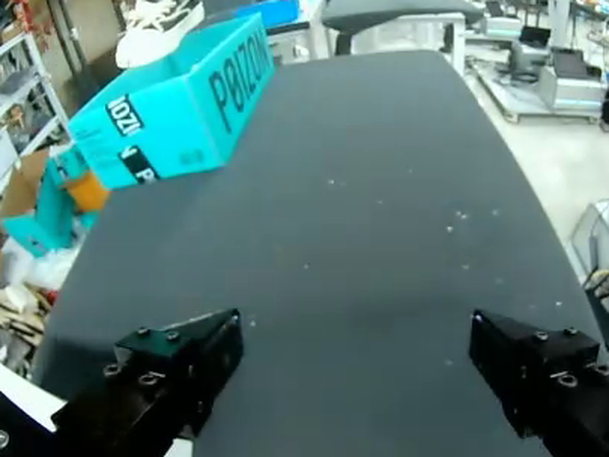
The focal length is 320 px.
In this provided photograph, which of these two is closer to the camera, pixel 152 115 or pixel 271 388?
pixel 271 388

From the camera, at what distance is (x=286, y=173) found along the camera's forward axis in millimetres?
430

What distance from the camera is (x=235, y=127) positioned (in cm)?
50.9

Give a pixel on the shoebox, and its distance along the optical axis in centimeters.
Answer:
(182, 107), 39.5 centimeters

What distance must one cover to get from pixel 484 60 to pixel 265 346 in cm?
265.3

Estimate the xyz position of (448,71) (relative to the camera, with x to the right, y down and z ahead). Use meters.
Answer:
(0.292, -0.327, 0.553)

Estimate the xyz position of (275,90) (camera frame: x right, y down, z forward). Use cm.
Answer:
(-6.7, -28.7, 62.7)

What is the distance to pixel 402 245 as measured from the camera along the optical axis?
30.9cm

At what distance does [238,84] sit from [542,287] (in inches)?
21.32

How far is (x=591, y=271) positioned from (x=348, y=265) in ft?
3.25

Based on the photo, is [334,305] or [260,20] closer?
[334,305]

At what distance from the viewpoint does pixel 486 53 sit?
2.17 metres

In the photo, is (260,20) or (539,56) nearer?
(260,20)

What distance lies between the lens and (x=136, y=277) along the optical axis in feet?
1.22

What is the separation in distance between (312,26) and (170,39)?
1.01 meters

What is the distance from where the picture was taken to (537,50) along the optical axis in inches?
59.75

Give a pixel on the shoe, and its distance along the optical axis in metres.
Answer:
(158, 15), 0.387 metres

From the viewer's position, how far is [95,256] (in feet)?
1.37

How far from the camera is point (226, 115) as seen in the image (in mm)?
475
